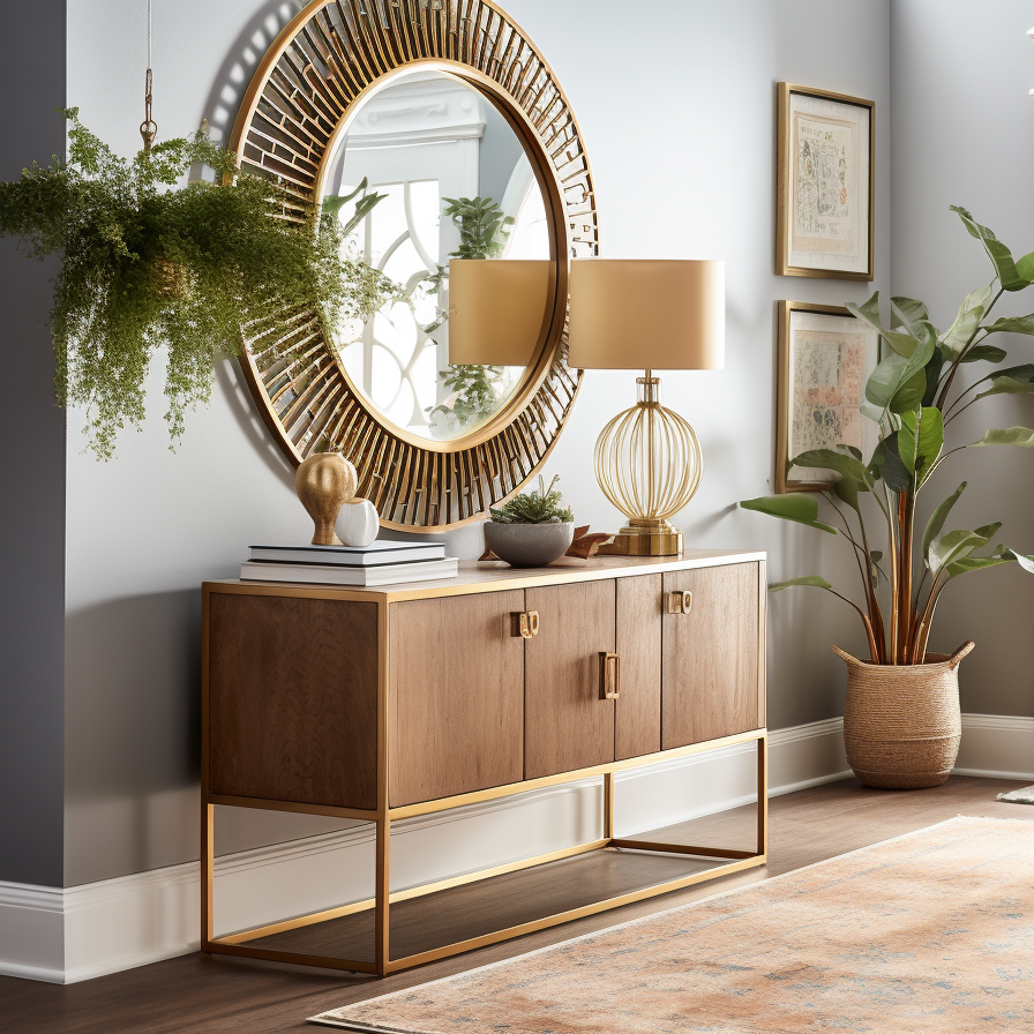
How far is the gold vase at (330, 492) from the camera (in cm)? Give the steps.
Edge pixels: (327, 452), (327, 544)
True size ≈ 18.9 cm
Apparent size = 544 − 452 = 92 px
Focal length ≈ 1740 px
Distance from the camera = focal length × true size / apparent size = 1740 × 18.9 / 92 = 357.5 cm
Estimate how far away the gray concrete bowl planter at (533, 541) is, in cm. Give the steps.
Edge pixels: (484, 536), (572, 538)
True size ≈ 19.9 cm
Apparent size = √((572 − 484)² + (538 − 536)²) = 88 px
Distance from the camera = focal length × true size / apparent size = 1740 × 19.9 / 88 = 393.5 cm
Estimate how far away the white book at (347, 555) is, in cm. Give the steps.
Edge pixels: (251, 553), (445, 553)
True size ≈ 38.5 cm
Apparent size = 445 − 251 = 194 px
Distance from the camera = focal length × true size / apparent size = 1740 × 38.5 / 194 = 345.3 cm
